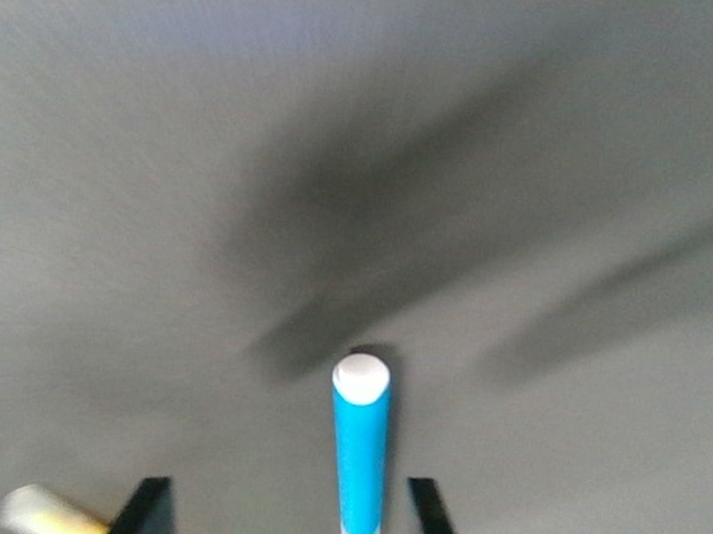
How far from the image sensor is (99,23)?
104mm

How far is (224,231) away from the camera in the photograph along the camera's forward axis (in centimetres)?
13.5

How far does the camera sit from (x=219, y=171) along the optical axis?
4.91 inches

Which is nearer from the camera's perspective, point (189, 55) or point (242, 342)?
point (189, 55)

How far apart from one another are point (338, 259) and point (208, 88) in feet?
0.16

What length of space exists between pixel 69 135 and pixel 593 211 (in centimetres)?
10.7

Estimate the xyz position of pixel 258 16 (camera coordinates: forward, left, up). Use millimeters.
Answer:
(104, 17, 42)

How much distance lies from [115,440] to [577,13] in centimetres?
17.5

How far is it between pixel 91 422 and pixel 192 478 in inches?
1.69

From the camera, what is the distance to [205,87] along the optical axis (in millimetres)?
112

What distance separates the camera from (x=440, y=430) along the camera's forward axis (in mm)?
188

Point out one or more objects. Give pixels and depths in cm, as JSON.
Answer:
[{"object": "blue marker", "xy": [360, 464], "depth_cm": 17.7}]

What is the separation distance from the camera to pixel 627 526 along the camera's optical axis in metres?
0.23

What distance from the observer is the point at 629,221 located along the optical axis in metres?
0.13

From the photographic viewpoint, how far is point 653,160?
0.12 m

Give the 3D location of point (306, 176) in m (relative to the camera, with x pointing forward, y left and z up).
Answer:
(0.126, 0.010, 0.018)

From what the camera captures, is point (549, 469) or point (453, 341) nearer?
point (453, 341)

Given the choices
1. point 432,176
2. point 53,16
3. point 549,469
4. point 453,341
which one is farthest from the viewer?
point 549,469
